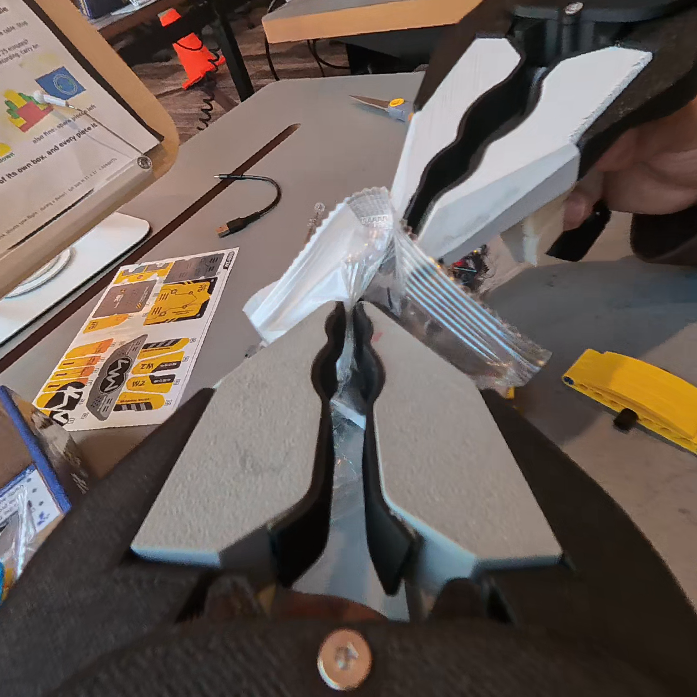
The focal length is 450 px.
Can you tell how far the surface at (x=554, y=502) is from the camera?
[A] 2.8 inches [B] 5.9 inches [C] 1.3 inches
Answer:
[A]
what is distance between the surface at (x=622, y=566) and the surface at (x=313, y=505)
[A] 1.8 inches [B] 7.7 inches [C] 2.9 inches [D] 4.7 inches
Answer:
[A]
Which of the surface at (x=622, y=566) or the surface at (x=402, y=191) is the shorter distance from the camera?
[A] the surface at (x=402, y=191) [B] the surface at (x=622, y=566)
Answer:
[B]
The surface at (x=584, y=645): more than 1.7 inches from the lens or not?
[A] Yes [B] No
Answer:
[A]
